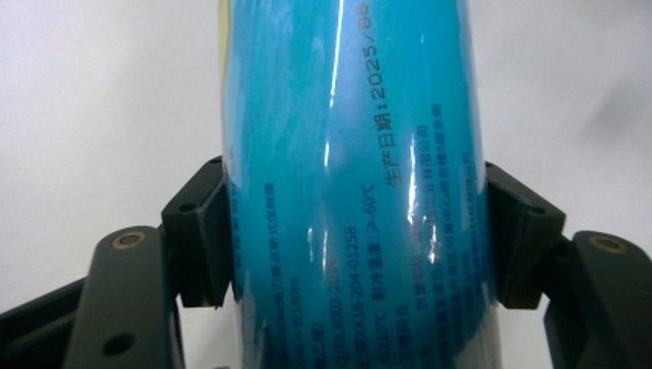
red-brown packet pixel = Not in this picture.
